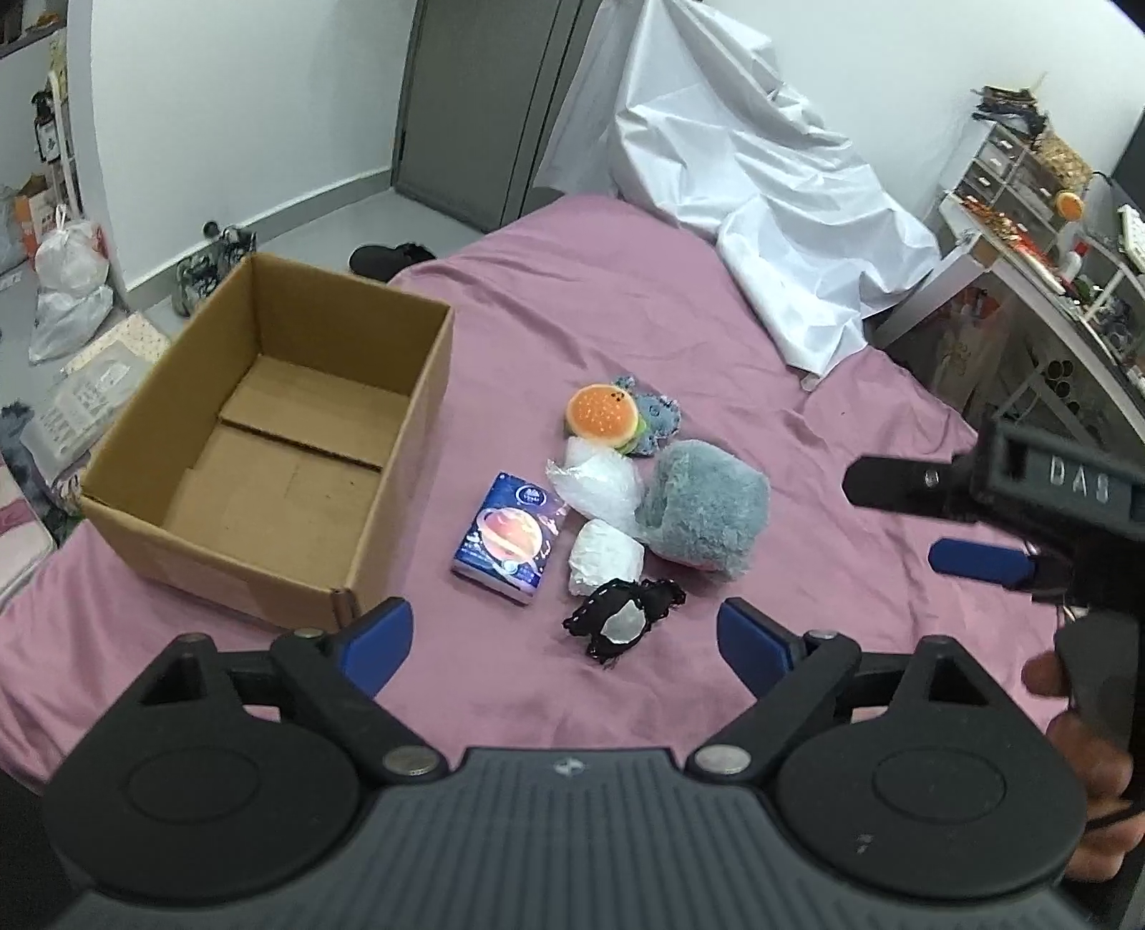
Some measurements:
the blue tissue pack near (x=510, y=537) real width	4.8 cm
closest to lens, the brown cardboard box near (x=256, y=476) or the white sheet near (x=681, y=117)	the brown cardboard box
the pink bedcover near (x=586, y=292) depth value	48.5 cm
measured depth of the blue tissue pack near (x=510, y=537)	29.9 cm
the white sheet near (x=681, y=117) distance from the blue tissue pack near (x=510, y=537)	64.2 cm
